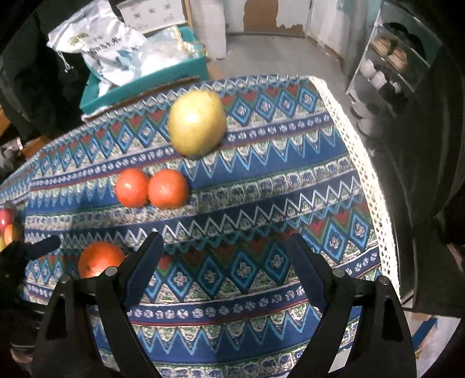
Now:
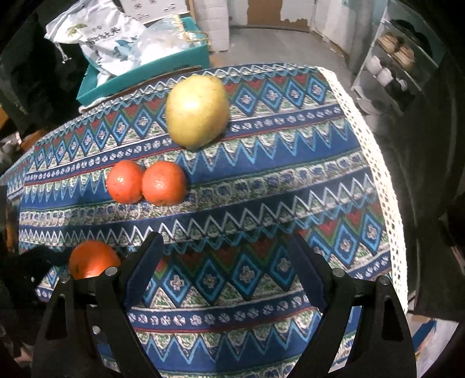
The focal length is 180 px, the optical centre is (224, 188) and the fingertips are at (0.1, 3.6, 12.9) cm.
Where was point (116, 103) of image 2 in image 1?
[121, 113]
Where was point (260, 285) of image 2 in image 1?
[256, 280]
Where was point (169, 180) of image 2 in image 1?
[173, 186]
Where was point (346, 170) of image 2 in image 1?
[334, 174]
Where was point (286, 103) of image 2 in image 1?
[279, 113]
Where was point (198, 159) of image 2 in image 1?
[198, 167]
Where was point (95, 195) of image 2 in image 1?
[102, 200]
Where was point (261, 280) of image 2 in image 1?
[256, 275]
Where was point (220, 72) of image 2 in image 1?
[217, 85]
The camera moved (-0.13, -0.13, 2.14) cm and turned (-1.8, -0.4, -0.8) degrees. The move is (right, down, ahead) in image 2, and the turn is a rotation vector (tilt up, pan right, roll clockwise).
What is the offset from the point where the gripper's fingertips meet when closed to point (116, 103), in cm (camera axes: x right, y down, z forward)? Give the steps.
Same point in image 1: (121, 113)
Lens distortion: too large to triangulate
Depth ≈ 21.6 cm
Right of the camera ≈ -16.5 cm
Down from the camera ≈ -13.0 cm
Offset = (right, down, depth) - fingertips = (-16.5, -13.0, 21.6) - (0.1, 3.6, 12.9) = (-16.6, -16.6, 8.7) cm
Would the fingertips close on that exact spot? no
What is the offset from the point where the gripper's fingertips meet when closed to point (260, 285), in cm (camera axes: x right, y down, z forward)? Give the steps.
Same point in image 1: (256, 280)
Lens distortion: too large to triangulate
Depth ≈ 15.1 cm
Right of the camera ≈ 3.4 cm
Down from the camera ≈ 9.3 cm
Offset = (right, down, depth) - fingertips = (3.4, 9.3, 15.1) - (0.1, 3.6, 12.9) = (3.3, 5.7, 2.2) cm
Would the fingertips close on that exact spot? no
